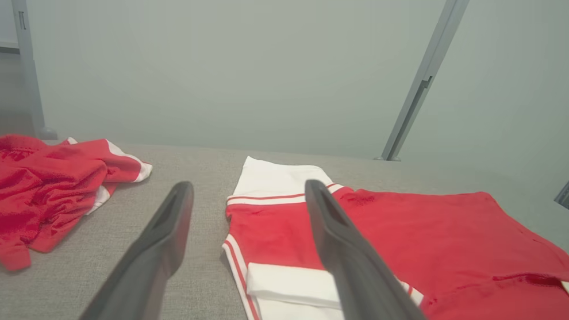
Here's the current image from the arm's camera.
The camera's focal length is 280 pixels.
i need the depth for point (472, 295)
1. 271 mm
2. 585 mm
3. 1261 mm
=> 1. 271 mm
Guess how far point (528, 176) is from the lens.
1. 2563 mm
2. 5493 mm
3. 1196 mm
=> 3. 1196 mm
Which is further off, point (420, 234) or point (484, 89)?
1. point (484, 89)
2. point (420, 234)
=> 1. point (484, 89)
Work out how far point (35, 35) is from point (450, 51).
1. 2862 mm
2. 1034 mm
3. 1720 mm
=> 2. 1034 mm
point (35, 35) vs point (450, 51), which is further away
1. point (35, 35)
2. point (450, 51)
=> 2. point (450, 51)
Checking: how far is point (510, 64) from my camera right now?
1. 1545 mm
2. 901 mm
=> 2. 901 mm
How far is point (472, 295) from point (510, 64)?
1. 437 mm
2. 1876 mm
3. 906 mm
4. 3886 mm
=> 3. 906 mm
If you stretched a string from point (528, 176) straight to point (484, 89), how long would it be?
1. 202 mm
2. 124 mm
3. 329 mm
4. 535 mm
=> 4. 535 mm
